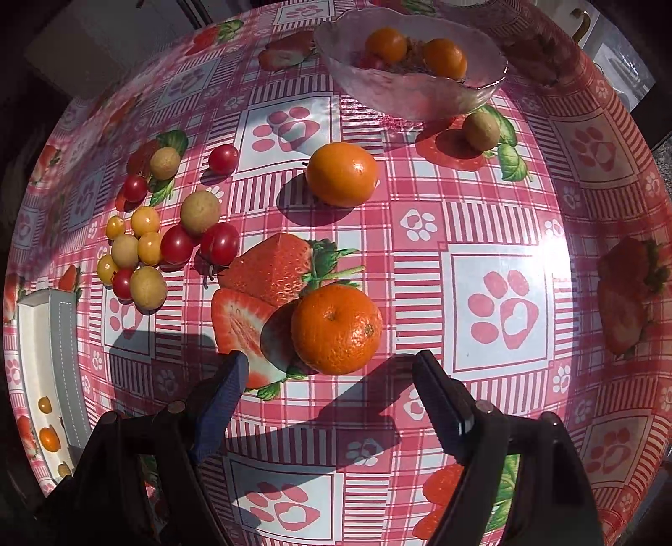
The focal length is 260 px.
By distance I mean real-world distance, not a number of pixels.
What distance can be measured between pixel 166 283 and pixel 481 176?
0.21m

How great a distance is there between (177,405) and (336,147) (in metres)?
0.13

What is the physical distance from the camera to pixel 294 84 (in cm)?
15.8

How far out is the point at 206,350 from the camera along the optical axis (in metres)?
0.14

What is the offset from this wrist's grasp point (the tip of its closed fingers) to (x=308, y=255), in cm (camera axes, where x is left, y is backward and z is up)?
(1.3, -0.8, 5.3)

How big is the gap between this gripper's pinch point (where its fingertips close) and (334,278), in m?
0.04

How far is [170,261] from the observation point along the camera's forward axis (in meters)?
0.14

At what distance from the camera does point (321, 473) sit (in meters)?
0.12

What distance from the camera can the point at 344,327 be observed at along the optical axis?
0.324 ft

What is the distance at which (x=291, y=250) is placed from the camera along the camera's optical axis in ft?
0.45

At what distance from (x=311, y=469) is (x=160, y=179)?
0.729 ft

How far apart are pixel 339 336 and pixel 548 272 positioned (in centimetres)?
13.4

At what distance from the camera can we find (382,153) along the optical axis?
140mm

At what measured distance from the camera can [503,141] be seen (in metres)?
0.13

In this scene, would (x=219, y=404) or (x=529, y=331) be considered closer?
(x=219, y=404)

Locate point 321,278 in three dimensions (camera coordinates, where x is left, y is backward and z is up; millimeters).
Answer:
(4, -135, 4)

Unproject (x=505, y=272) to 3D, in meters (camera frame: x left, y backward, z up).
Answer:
(-0.098, -0.121, 0.008)

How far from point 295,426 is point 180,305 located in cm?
10.1

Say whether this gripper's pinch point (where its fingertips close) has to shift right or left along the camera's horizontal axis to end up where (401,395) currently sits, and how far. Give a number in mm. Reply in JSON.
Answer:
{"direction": "right", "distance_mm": 36}

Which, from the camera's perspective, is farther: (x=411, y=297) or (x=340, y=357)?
(x=411, y=297)

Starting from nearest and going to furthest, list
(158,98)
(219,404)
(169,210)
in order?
(219,404), (169,210), (158,98)

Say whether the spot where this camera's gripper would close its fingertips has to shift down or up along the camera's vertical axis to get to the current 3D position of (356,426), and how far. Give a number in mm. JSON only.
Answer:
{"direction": "down", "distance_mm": 37}

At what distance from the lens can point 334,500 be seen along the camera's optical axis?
0.12 m

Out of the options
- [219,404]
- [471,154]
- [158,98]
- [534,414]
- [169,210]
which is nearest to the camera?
[219,404]

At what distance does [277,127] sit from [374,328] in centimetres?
14.7

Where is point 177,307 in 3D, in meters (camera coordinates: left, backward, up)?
(0.097, -0.145, -0.013)

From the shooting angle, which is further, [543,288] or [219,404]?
[543,288]
